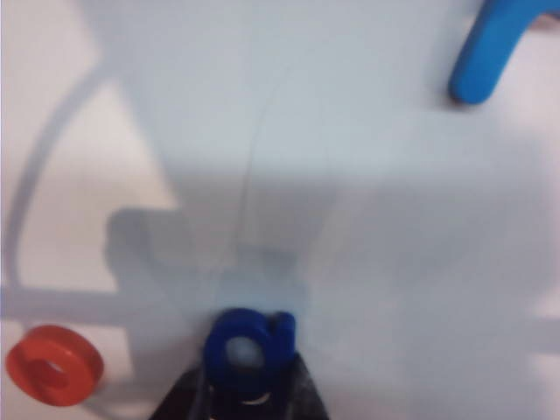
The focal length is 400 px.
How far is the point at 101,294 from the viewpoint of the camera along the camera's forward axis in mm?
105

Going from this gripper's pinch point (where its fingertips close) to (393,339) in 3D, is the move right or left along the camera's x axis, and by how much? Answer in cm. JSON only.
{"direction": "right", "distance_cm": 3.7}

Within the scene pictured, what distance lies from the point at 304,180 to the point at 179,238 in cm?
3.4

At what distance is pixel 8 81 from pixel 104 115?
0.021 metres

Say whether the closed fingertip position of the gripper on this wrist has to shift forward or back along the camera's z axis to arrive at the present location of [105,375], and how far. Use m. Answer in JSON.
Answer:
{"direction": "forward", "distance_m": 0.021}

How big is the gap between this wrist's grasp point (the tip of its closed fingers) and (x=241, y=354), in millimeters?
9

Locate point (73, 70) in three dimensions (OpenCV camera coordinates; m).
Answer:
(-0.044, -0.029, 0.082)

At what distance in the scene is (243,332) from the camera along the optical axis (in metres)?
0.096

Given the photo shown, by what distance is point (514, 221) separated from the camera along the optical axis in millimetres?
88

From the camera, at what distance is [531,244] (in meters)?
0.090

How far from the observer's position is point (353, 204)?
90 millimetres

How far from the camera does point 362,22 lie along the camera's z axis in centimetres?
7.5

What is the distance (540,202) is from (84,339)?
0.119 metres

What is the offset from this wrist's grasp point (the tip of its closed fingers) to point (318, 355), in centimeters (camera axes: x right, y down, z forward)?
(1.8, 0.2, 1.2)

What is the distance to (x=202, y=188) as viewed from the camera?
0.091 m

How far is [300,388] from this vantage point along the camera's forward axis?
83 millimetres

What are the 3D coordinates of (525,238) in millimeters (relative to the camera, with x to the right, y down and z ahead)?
(54, 7, 90)

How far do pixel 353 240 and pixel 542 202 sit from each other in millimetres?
41

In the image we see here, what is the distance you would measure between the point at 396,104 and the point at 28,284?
4.01 inches

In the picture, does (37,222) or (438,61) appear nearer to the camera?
(438,61)

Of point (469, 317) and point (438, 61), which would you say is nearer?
point (438, 61)

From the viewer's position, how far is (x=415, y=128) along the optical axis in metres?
0.082

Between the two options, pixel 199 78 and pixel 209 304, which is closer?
pixel 199 78

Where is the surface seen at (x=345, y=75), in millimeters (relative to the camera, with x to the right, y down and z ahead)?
(12, -26, 79)
